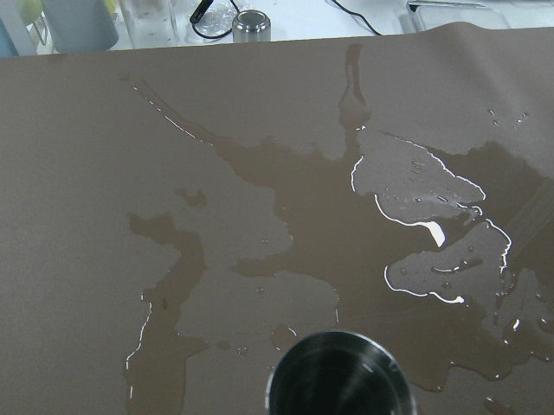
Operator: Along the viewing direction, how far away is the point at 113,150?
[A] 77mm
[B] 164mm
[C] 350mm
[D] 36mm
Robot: [C]
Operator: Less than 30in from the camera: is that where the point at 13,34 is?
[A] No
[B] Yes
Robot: [B]
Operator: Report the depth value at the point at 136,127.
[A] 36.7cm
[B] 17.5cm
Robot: [A]
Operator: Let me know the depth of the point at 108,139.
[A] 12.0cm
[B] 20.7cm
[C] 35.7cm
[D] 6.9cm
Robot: [C]
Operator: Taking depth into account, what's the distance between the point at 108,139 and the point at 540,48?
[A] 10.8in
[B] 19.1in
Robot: [B]
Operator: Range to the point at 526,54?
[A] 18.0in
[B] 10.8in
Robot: [A]
